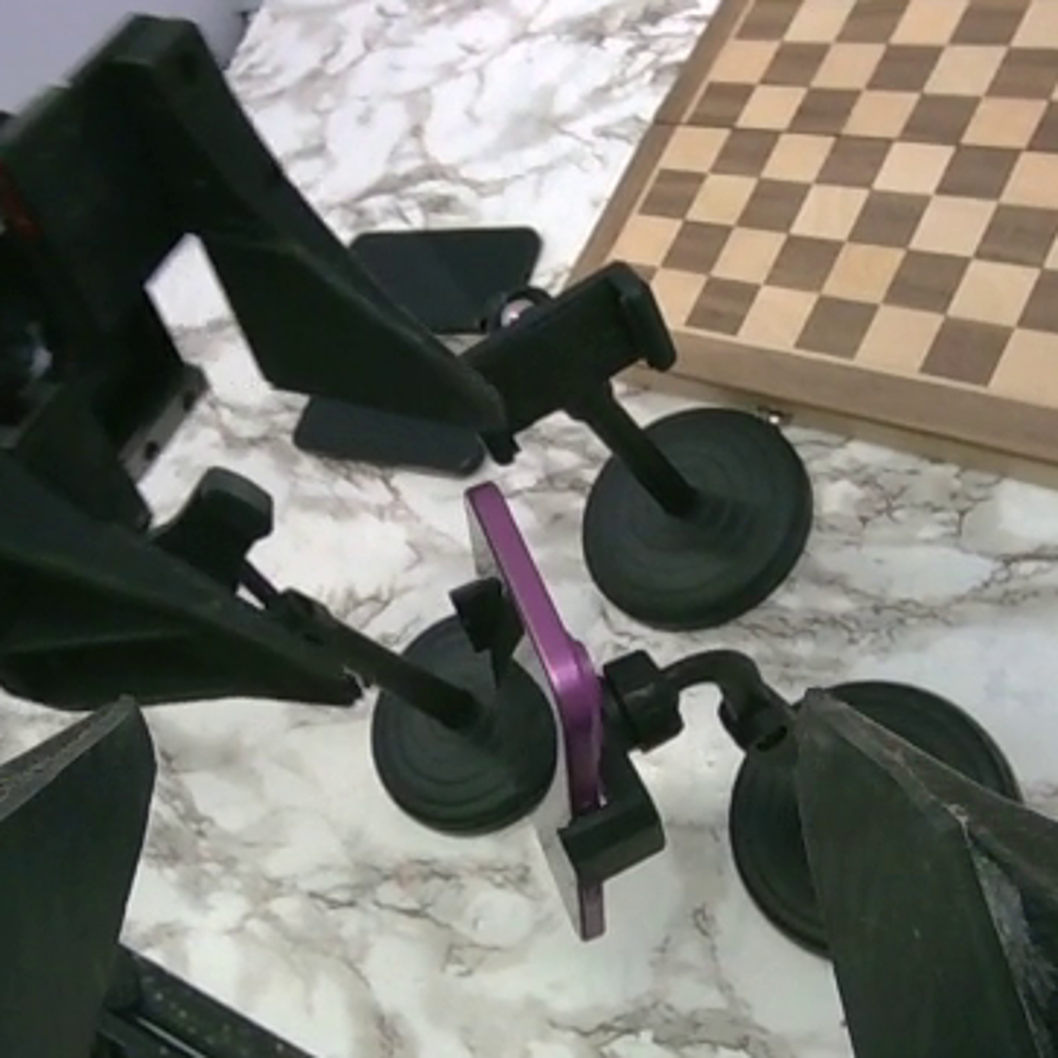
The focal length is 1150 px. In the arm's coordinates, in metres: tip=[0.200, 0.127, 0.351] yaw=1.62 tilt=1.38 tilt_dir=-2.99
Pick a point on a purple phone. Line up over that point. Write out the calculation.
Purple phone: at (552, 657)
Spot straight below the gripper: (954, 1011)
Error right in the image ≈ -0.027 m
Error up in the image ≈ 0.046 m
Image right, in the arm's axes = (cos(yaw), sin(yaw)) = (cos(1.62), sin(1.62)) = (-0.049, 0.999)
Image up, in the arm's axes = (-sin(yaw), cos(yaw)) = (-0.999, -0.049)
Move = error right · image right + error up · image up = -0.027 · (-0.049, 0.999) + 0.046 · (-0.999, -0.049) = (-0.045, -0.029) m
Goal = tip + move = (0.200, 0.127) + (-0.045, -0.029) = (0.155, 0.098) m
Length of the move = √((-0.045)² + (-0.029)²) = 0.054 m
Lined up before the move (within 0.02 m)? 0.054 ≥ 0.02, so no
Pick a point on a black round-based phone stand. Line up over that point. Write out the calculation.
Black round-based phone stand: at (765, 811)
Spot straight below the gripper: (954, 1011)
Error right in the image ≈ -0.059 m
Error up in the image ≈ 0.081 m
Image right, in the arm's axes = (cos(yaw), sin(yaw)) = (cos(1.62), sin(1.62)) = (-0.049, 0.999)
Image up, in the arm's axes = (-sin(yaw), cos(yaw)) = (-0.999, -0.049)
Move = error right · image right + error up · image up = -0.059 · (-0.049, 0.999) + 0.081 · (-0.999, -0.049) = (-0.078, -0.063) m
Goal = tip + move = (0.200, 0.127) + (-0.078, -0.063) = (0.122, 0.064) m
Length of the move = √((-0.078)² + (-0.063)²) = 0.100 m
Lined up before the move (within 0.02 m)? 0.100 ≥ 0.02, so no
